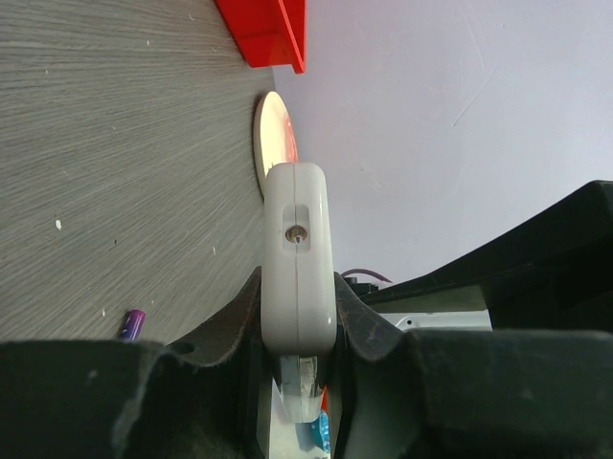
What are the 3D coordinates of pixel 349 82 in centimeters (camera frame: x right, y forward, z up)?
(7.5, 67.3, 26.8)

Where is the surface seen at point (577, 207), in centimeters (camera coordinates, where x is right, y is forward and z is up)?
(10.1, 13.9, 0.9)

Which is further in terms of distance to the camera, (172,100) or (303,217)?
(172,100)

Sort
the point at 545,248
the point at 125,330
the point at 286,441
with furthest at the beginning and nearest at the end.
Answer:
the point at 286,441
the point at 125,330
the point at 545,248

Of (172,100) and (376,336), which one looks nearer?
(376,336)

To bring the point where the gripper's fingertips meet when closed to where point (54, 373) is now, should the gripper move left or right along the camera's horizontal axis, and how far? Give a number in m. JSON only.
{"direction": "left", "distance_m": 0.018}

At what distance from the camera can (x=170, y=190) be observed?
313mm

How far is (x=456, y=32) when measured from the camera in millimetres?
613

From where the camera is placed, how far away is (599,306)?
5.64 inches

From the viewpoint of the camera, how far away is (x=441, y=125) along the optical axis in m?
0.673

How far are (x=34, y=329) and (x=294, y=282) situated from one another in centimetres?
17.2

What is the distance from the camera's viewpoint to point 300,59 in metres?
0.484

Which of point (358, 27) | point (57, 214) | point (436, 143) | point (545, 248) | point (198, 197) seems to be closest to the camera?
point (545, 248)

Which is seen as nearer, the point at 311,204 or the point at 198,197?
the point at 311,204

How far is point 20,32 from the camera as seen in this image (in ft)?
0.623

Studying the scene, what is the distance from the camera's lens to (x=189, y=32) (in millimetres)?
362

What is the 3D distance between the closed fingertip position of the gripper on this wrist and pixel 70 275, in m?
0.143

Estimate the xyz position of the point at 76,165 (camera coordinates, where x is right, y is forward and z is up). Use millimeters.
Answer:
(-136, 218, 39)

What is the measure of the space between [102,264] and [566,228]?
0.805 feet

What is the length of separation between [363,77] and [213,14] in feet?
1.060

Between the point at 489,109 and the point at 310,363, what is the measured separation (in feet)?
2.249

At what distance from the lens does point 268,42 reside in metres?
0.462

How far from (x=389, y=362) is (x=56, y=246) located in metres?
0.215

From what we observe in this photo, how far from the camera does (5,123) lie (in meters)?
0.179

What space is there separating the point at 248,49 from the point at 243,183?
6.79 inches

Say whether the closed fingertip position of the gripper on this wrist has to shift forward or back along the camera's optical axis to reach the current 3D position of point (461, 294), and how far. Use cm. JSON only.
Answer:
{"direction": "forward", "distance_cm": 2.5}

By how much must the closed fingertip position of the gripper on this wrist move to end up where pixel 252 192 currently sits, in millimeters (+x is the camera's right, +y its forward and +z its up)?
(-70, 353, 70)
